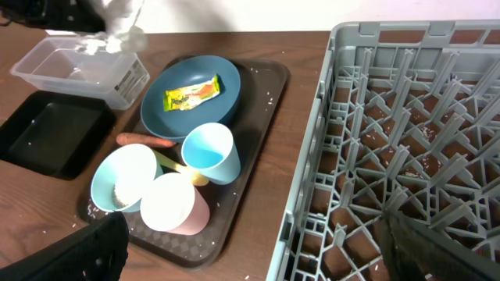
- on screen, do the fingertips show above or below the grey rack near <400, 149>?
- Below.
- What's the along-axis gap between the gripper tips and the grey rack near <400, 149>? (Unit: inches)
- 7.3 inches.
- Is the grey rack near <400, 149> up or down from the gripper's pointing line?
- Down.
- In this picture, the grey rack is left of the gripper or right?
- Right.
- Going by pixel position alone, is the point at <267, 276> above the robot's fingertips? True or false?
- False.
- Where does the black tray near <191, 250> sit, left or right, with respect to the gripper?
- Left.
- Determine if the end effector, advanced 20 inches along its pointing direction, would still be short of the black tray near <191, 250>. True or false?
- False.
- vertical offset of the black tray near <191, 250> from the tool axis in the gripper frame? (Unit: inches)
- Down 9.1 inches.
